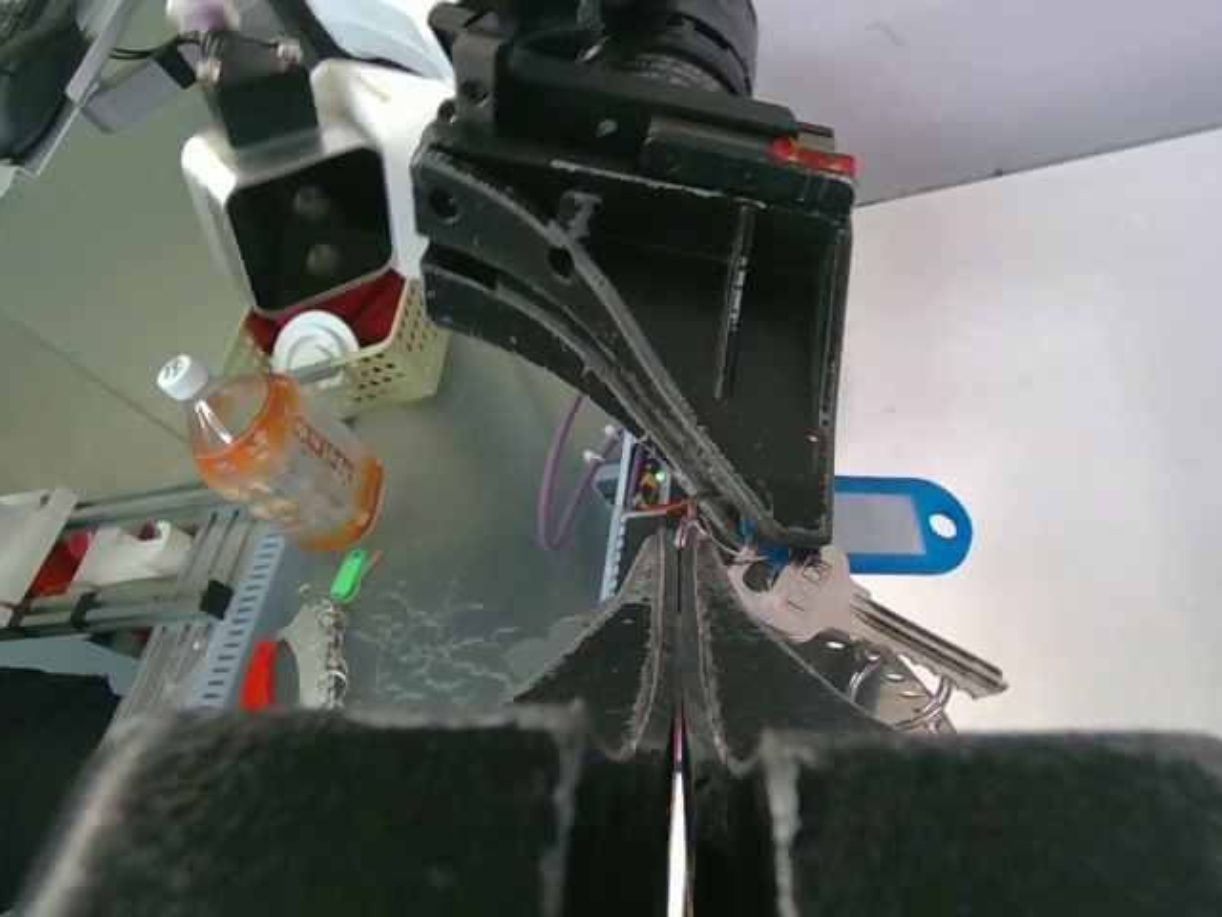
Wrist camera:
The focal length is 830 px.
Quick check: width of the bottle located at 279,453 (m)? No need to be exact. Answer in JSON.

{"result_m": 0.10}

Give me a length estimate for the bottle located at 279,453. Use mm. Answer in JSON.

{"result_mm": 200}

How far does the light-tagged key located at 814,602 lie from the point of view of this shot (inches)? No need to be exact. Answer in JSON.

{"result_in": 6}

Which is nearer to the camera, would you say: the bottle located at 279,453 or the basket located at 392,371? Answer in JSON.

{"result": "bottle"}

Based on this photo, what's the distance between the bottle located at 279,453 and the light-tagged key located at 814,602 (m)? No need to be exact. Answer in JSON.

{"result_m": 0.58}

